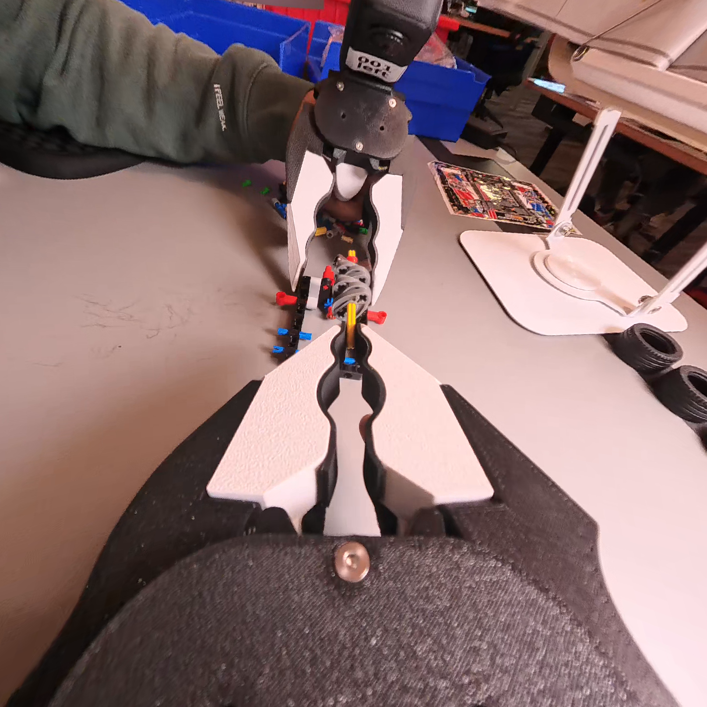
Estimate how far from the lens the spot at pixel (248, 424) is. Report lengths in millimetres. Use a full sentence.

The range from the camera to the spot at pixel (248, 424) is 80 mm.

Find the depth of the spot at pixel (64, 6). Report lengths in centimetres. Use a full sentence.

From the viewpoint of this photo, the spot at pixel (64, 6) is 23.9 cm away.

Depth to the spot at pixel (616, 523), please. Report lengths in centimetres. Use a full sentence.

The distance from the camera to the spot at pixel (616, 523) is 17.6 cm.

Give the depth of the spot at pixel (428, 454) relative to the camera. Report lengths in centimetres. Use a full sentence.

The z-distance from the camera to the spot at pixel (428, 454) is 7.2 cm.

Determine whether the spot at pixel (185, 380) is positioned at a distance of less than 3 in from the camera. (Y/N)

N.

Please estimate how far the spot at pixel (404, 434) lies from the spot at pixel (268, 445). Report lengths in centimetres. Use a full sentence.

The actual distance between the spot at pixel (404, 434) and the spot at pixel (268, 445) is close to 3.5 cm.

